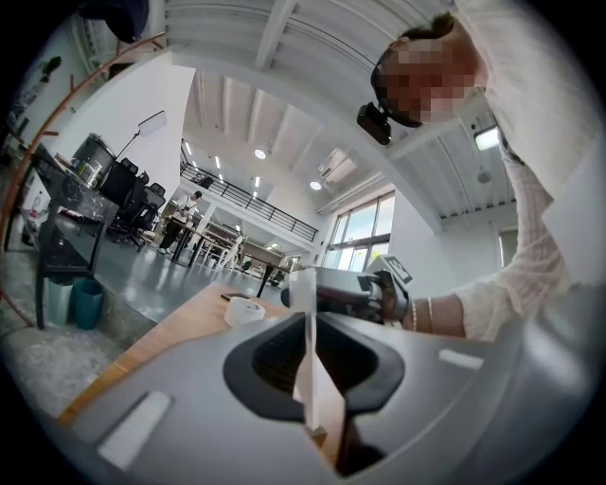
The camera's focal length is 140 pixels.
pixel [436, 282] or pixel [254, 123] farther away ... Pixel [254, 123].
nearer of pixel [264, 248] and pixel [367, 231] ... Pixel [367, 231].
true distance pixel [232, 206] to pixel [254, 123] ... 3.6 meters.
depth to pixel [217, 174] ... 5.5 meters.
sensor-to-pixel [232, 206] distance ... 5.6 meters.
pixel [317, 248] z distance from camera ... 6.7 meters.
